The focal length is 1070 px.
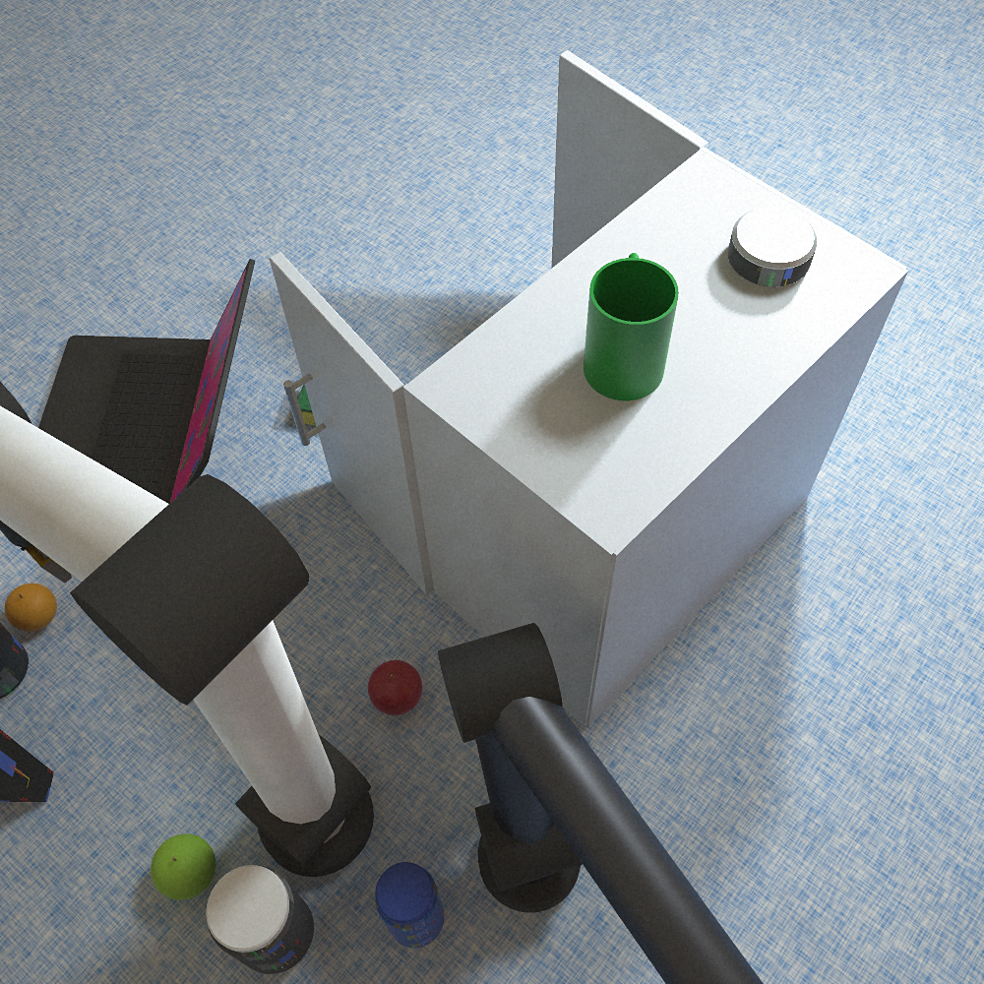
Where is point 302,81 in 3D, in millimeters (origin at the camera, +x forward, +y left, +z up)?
(1963, 347, 753)

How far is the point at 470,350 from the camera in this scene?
3.455ft

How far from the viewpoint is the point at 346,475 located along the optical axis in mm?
1403

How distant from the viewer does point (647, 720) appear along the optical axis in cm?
131.7

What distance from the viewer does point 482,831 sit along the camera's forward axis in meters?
1.12

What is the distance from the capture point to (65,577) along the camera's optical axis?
1.22 metres

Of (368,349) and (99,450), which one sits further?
(99,450)

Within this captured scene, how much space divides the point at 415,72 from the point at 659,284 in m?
1.19

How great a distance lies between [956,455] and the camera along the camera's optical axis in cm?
150.9

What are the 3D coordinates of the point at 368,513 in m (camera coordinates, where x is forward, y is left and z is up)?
(1.422, 0.164, -0.028)

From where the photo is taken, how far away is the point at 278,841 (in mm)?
1114

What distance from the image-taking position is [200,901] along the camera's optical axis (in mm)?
1218

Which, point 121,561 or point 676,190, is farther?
point 676,190

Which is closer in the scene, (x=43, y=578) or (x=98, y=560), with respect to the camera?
(x=98, y=560)

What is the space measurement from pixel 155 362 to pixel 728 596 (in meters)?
0.91

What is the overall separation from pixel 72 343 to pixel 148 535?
1.09 meters

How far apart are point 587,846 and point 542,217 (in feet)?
3.70

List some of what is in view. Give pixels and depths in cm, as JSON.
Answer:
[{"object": "mug", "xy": [627, 345], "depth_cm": 94.8}, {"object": "can", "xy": [771, 247], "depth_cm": 106.9}]
